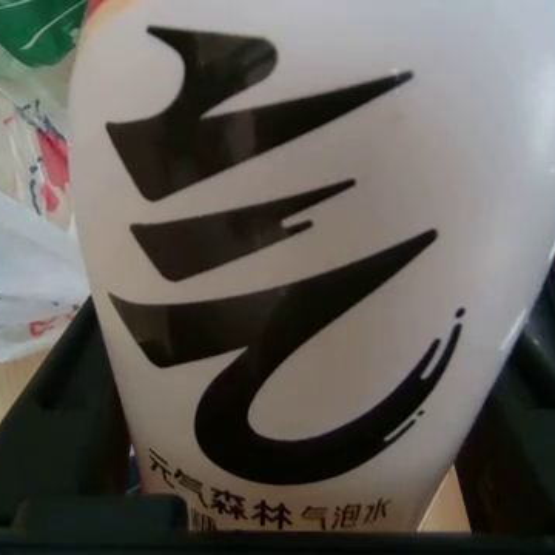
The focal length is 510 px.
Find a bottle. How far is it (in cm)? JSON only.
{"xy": [329, 144], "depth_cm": 5.3}
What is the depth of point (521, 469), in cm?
7.1
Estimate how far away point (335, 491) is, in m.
0.075
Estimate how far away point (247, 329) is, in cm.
6.2
